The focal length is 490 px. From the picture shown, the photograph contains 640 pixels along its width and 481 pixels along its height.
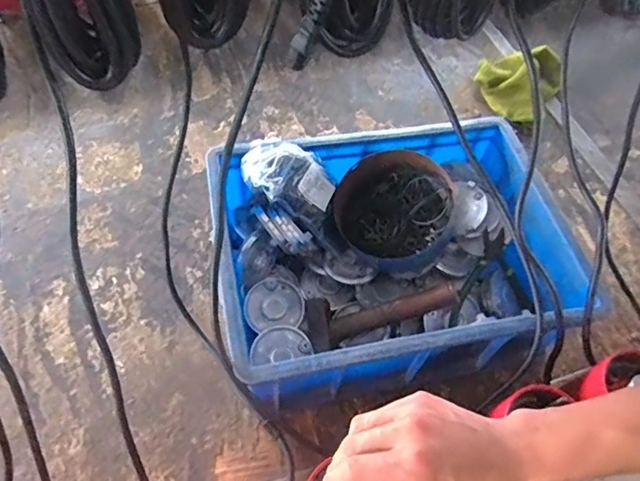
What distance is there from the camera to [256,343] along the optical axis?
0.597 m

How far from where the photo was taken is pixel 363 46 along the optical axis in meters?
0.409

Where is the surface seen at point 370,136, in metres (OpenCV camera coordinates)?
(0.066, -0.136, 0.641)

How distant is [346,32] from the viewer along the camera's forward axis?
1.314 ft

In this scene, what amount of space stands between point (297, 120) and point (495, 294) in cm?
44.5

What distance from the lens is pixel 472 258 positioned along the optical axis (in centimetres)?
65.7

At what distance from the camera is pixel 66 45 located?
33.4 cm

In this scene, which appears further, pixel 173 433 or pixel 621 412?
pixel 173 433

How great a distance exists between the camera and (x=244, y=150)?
1.948ft

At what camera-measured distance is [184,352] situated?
2.001 feet

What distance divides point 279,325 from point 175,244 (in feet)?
0.651

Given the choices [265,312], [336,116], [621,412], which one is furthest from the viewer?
[336,116]

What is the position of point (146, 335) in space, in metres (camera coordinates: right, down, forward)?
(-0.219, 0.120, 0.618)

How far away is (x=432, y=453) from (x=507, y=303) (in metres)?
0.329

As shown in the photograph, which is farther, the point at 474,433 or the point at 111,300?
the point at 111,300

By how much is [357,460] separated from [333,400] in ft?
0.802

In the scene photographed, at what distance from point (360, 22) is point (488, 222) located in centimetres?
33.5

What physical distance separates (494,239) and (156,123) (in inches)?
22.38

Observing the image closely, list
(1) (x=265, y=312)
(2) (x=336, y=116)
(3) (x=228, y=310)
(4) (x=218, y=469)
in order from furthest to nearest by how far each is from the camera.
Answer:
1. (2) (x=336, y=116)
2. (1) (x=265, y=312)
3. (4) (x=218, y=469)
4. (3) (x=228, y=310)

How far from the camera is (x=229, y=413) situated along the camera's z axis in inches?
22.70

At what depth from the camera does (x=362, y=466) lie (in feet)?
1.121

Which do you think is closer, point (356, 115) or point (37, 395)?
point (37, 395)

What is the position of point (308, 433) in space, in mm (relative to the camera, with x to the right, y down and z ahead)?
(-13, 224, 570)
